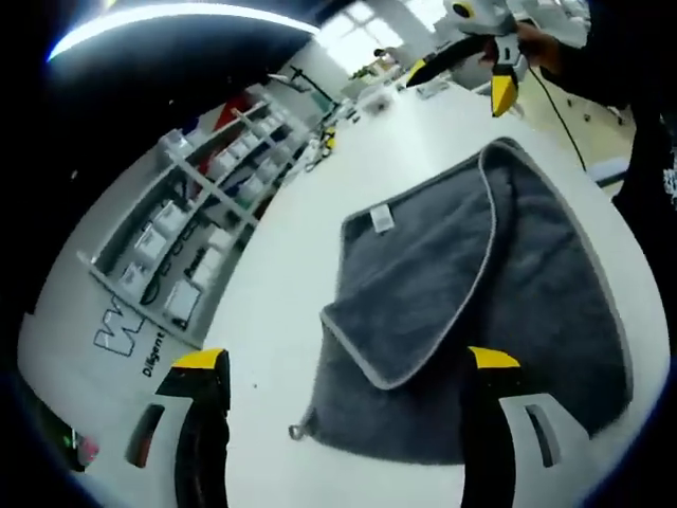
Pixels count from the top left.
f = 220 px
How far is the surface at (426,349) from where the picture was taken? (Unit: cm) 17.5 cm.
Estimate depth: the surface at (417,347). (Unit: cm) 18.4 cm.
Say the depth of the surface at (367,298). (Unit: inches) 10.4 in.
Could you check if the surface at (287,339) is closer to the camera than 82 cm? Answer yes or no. Yes.
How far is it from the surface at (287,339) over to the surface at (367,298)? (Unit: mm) 197 mm.
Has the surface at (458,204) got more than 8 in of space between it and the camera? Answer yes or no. Yes.
